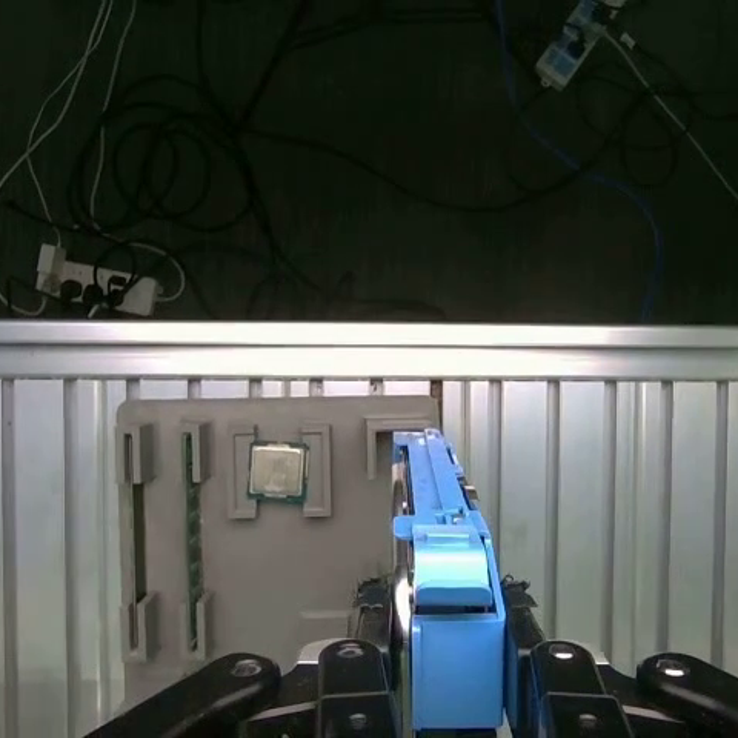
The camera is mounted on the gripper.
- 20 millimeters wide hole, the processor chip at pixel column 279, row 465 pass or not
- no
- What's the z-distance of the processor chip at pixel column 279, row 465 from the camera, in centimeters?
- 37.9 centimeters
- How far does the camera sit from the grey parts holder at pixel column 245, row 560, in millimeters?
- 391 millimeters
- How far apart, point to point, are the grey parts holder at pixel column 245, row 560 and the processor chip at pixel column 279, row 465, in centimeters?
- 6.9 centimeters
